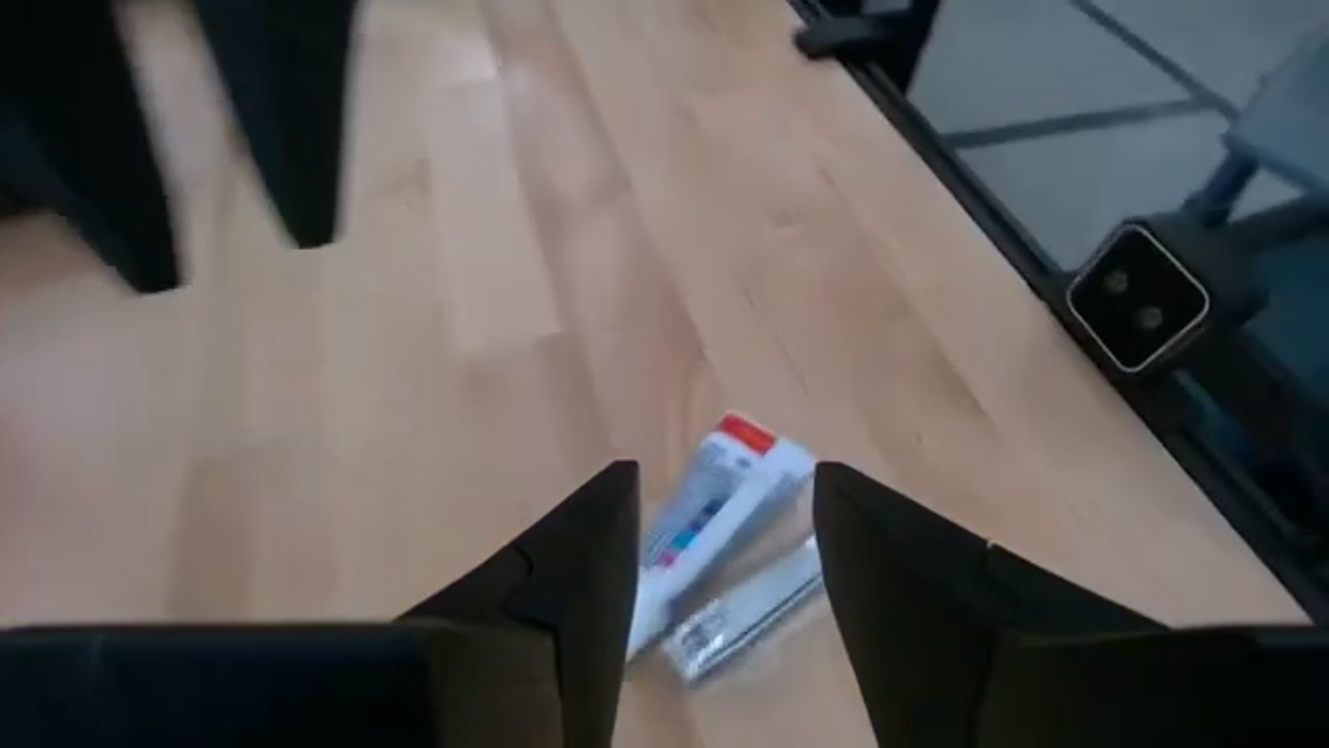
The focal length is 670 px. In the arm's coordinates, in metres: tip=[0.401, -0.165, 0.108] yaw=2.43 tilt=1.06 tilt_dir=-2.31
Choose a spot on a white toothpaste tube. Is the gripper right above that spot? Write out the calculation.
White toothpaste tube: at (750, 470)
Going straight down, the gripper lands at: (693, 693)
Gap right in the picture ≈ 0.021 m
Gap up in the picture ≈ 0.067 m
Picture right, in the arm's axes = (cos(yaw), sin(yaw)) = (cos(2.43), sin(2.43)) = (-0.757, 0.653)
Picture up, in the arm's axes = (-sin(yaw), cos(yaw)) = (-0.653, -0.757)
Move = gap right × picture right + gap up × picture up = 0.021 × (-0.757, 0.653) + 0.067 × (-0.653, -0.757) = (-0.060, -0.037) m
New position = tip + move = (0.401, -0.165) + (-0.060, -0.037) = (0.341, -0.202) m
Distance to move = √((-0.060)² + (-0.037)²) = 0.070 m
Lined up (within 0.02 m)? 0.070 ≥ 0.02, so no
